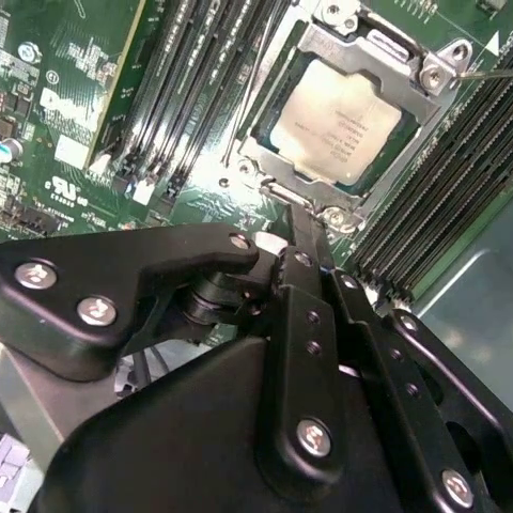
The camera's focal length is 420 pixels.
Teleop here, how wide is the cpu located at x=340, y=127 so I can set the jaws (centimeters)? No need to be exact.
4
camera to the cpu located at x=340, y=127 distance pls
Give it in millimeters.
175
